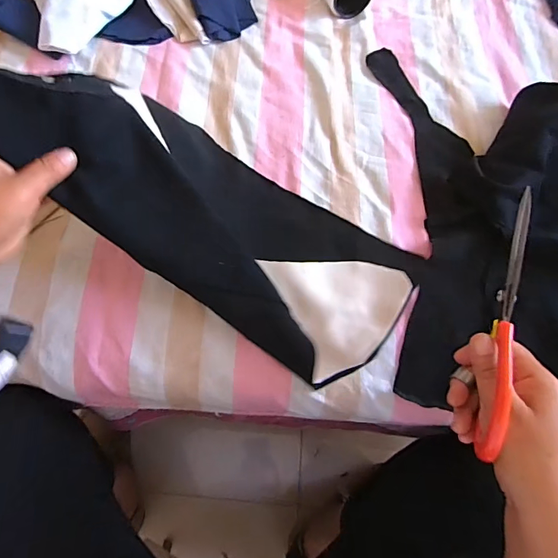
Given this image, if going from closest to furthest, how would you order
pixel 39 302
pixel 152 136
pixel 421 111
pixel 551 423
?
pixel 551 423 → pixel 152 136 → pixel 39 302 → pixel 421 111

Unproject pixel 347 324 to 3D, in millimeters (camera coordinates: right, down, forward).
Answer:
(69, 44, 440)

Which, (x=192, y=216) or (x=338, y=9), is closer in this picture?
(x=192, y=216)

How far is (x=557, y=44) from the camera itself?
60.6 centimetres

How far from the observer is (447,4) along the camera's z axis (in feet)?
2.05

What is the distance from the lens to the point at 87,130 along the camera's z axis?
0.34 metres

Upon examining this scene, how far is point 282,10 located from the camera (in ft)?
1.96

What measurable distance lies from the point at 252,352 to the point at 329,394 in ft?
0.29

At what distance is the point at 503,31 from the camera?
619 millimetres

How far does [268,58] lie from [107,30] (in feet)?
0.77

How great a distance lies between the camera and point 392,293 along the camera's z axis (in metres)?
0.45

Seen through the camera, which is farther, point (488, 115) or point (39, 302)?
point (488, 115)

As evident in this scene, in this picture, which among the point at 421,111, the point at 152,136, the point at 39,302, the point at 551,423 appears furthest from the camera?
the point at 421,111

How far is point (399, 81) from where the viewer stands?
562mm

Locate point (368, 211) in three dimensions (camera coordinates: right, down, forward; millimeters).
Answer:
(101, -78, 480)

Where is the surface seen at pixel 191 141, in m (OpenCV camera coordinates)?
(-0.098, -0.155, 0.458)

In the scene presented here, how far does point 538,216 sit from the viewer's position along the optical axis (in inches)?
18.59

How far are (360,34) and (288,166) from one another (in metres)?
0.27

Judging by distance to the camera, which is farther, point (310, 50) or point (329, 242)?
point (310, 50)

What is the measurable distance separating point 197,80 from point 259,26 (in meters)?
0.14

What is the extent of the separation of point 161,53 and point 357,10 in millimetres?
293

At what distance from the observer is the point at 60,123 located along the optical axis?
12.78 inches

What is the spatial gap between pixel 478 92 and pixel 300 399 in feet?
1.52
